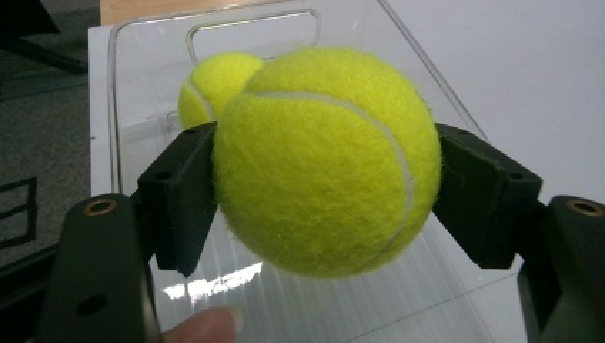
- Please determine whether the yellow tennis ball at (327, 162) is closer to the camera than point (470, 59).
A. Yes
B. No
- A.
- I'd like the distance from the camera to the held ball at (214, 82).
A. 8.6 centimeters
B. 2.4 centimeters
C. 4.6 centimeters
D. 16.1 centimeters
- D.
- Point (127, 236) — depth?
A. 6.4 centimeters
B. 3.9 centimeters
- A.
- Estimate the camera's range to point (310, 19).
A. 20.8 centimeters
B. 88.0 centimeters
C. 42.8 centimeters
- A.
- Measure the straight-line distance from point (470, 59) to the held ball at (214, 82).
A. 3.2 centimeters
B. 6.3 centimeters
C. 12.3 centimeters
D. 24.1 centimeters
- D.
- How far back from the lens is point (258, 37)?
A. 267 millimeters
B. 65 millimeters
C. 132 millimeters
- A.
